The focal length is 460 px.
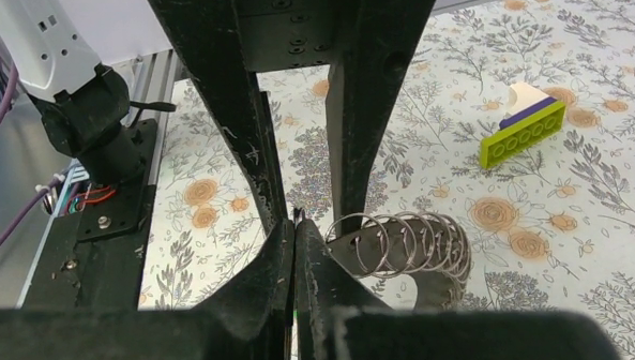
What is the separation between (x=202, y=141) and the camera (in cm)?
57.9

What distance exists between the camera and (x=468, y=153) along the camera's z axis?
0.480 metres

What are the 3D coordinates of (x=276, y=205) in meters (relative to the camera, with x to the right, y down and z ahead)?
(-0.014, 0.009, 0.160)

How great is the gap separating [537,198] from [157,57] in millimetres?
624

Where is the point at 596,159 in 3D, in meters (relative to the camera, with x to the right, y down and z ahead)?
(0.263, -0.020, 0.445)

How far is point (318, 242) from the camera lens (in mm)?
119

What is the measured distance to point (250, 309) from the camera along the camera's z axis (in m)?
0.078

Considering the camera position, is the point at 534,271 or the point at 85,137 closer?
the point at 534,271

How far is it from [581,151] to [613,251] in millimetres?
115

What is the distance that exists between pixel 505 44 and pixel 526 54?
0.112 ft

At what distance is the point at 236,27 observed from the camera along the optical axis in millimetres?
118

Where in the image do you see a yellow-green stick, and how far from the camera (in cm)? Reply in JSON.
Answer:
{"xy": [525, 132], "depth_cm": 45.5}

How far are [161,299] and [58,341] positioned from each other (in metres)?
0.423

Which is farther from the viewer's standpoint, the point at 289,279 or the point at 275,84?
the point at 275,84

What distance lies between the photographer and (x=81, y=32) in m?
0.737

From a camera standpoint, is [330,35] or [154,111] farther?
[154,111]

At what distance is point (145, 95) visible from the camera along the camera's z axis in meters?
0.686

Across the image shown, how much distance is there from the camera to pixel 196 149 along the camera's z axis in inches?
22.54
